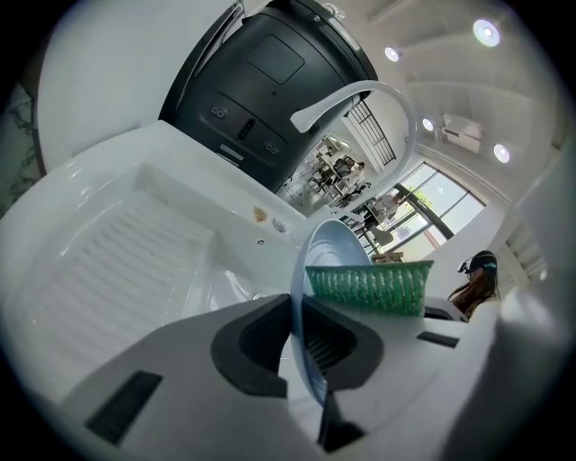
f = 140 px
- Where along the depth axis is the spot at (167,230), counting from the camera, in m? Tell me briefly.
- Seen from the camera, the spot at (167,230) lies at a depth of 0.179m.
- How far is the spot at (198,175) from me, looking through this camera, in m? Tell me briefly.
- The camera sees the spot at (198,175) at a depth of 0.226m.
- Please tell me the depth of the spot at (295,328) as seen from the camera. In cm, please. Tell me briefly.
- The z-distance from the camera to the spot at (295,328) is 9.4cm.
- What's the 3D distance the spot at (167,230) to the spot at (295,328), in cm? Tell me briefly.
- Measured in 3D, the distance from the spot at (167,230) to the spot at (295,328) is 23.6cm.
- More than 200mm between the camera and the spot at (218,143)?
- yes
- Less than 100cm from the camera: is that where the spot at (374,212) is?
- no
